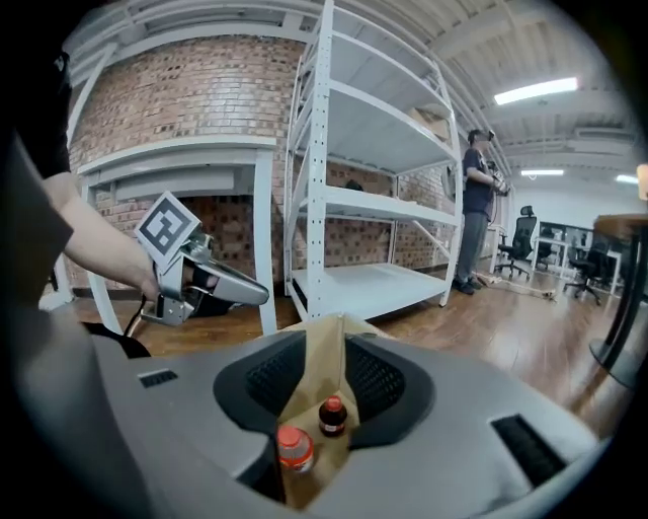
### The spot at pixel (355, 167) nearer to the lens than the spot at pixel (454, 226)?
No

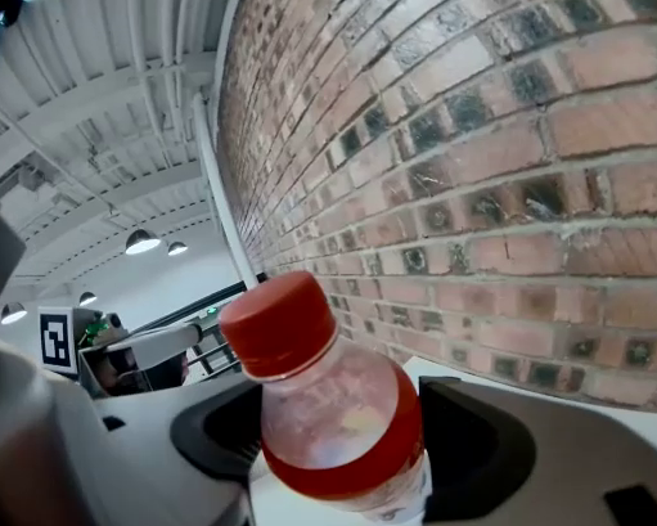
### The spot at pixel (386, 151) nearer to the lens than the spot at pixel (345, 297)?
Yes

